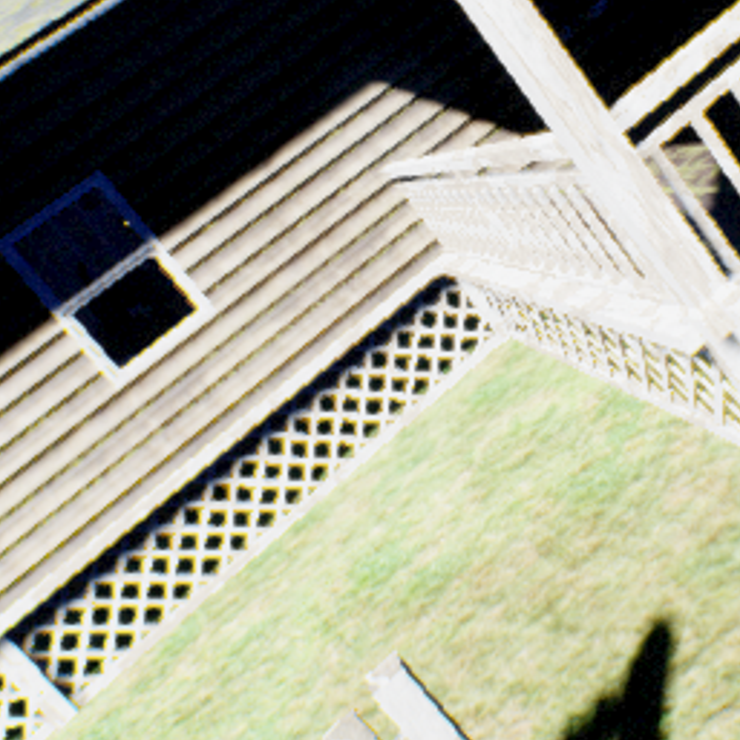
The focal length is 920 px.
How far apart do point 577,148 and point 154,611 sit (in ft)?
24.2

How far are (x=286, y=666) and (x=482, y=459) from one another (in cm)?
193

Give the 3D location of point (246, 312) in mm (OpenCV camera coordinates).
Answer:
(-1065, -588, 8587)

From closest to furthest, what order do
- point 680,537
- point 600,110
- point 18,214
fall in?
point 600,110 → point 680,537 → point 18,214

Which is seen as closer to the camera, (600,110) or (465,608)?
(600,110)

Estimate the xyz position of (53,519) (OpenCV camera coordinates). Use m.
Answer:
(-2.59, 1.13, 8.67)

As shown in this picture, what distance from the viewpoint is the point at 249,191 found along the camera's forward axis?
8.38 meters

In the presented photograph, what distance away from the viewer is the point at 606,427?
630 cm

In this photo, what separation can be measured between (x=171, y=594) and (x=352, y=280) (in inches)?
124

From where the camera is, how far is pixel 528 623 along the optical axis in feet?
17.2

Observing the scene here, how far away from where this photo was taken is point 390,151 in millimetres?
8512

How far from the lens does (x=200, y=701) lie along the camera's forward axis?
7.46 m

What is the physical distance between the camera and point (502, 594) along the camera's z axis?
5.66 meters

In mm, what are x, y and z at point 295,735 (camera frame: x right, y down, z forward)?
(-375, 2055, 6114)

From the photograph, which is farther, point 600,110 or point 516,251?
point 516,251

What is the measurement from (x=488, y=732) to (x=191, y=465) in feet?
14.6

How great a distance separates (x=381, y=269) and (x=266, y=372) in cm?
139

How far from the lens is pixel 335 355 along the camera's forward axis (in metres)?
8.68

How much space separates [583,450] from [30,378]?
15.7ft

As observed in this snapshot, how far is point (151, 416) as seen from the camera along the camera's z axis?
864 centimetres

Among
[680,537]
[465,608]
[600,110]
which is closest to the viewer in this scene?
[600,110]

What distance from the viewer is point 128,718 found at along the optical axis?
8145 mm

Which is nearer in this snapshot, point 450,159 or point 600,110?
point 600,110
